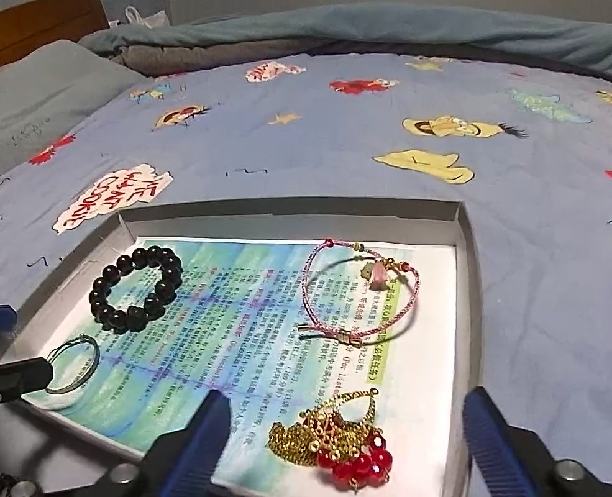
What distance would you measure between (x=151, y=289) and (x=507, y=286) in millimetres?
245

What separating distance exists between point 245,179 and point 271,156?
59mm

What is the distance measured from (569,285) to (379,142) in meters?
0.278

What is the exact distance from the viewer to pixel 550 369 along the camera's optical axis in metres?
0.155

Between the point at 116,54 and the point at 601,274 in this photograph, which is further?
the point at 116,54

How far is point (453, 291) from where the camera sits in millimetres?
209

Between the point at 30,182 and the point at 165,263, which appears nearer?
the point at 165,263

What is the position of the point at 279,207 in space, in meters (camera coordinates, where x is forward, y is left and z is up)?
(0.273, 0.019, 0.030)

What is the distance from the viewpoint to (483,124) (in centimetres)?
45.3

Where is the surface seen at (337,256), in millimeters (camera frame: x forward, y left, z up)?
(255, -21, -5)

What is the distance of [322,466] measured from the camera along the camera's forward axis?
5.33 inches

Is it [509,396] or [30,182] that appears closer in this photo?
[509,396]

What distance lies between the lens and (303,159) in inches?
16.05

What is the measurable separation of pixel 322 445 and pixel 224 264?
16.7cm

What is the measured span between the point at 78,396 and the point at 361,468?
0.175 meters

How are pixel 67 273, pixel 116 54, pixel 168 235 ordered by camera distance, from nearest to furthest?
pixel 67 273
pixel 168 235
pixel 116 54

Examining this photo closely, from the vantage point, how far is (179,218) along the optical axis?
12.05 inches

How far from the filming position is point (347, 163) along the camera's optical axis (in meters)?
0.381

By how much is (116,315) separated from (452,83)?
26.69 inches

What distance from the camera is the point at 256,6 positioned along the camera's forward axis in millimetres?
1954

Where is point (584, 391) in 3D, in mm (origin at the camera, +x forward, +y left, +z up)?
(141, -136, -66)

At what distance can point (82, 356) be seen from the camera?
220 mm

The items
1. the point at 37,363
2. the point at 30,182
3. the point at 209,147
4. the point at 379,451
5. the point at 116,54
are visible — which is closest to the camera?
the point at 379,451
